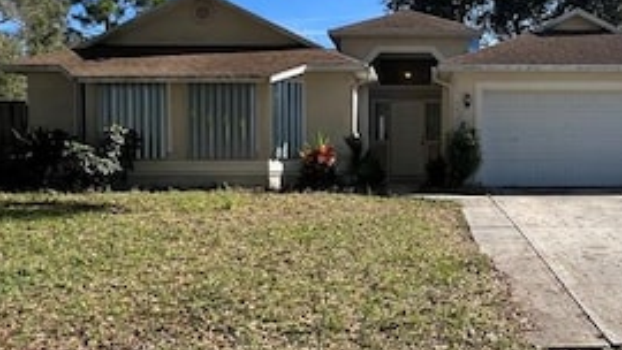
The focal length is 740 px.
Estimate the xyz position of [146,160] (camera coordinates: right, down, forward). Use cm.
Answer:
(-304, -27, 1480)

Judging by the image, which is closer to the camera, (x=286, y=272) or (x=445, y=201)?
(x=286, y=272)

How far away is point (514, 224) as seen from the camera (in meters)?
9.46

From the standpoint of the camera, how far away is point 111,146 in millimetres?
14167

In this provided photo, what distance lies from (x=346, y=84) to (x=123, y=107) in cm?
429

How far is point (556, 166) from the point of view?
46.7 feet

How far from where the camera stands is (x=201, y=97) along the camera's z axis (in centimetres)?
1465

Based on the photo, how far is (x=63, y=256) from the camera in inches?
297

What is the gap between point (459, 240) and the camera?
825 cm

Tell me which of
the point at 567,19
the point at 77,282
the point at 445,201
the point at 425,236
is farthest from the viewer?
the point at 567,19

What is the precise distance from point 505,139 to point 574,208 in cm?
354

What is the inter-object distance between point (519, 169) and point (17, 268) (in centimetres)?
997

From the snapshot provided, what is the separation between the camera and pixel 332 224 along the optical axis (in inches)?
371

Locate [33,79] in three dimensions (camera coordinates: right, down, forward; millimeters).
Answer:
(-5358, -1877, 15794)

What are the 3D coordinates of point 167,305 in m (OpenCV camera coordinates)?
(-1.03, 0.97, 5.71)

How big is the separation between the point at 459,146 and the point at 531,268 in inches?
294

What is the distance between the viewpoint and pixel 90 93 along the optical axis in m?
15.0

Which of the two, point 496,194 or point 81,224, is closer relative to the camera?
point 81,224

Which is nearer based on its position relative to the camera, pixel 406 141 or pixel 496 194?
pixel 496 194

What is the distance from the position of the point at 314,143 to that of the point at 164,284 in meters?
8.92

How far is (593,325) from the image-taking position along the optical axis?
4.77 metres

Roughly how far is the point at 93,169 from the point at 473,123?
705 cm

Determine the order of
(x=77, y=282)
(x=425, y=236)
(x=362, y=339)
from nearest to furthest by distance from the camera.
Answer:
(x=362, y=339) → (x=77, y=282) → (x=425, y=236)
